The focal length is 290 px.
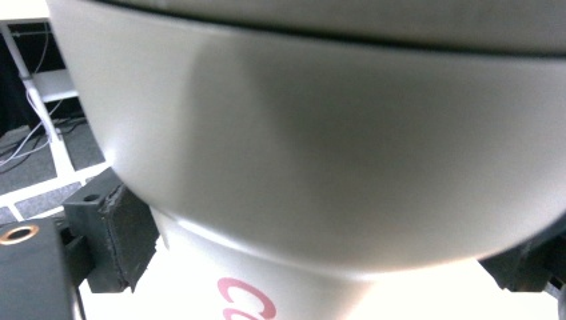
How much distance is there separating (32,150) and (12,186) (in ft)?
0.878

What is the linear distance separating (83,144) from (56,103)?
0.943 feet

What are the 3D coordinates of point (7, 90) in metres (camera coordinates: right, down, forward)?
(-1.409, -0.359, 1.471)

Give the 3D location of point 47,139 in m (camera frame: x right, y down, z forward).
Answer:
(-1.314, -0.117, 1.600)

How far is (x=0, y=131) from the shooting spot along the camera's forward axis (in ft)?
5.076

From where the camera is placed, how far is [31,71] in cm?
150.3

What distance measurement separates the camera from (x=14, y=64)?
142.1 cm

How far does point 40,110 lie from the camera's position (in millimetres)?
1511

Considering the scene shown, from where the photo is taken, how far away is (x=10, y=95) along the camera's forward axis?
4.890 feet

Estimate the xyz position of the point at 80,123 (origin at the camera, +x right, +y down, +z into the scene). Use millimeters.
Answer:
(-1236, -226, 1755)

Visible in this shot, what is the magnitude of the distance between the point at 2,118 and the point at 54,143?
282 mm

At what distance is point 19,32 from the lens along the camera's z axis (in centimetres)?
139.2

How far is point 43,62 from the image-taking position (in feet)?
5.098

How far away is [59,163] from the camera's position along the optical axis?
147.4 centimetres

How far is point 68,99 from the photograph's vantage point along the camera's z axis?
5.575ft
